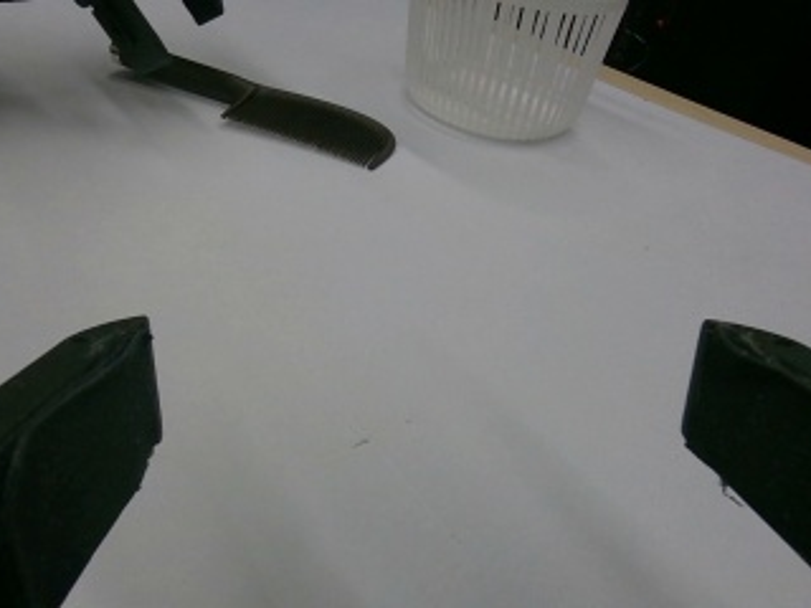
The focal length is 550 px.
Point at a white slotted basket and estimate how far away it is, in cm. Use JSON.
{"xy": [503, 59], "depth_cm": 32.4}
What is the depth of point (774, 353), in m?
0.076
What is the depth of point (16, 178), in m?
0.284
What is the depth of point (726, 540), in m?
0.171
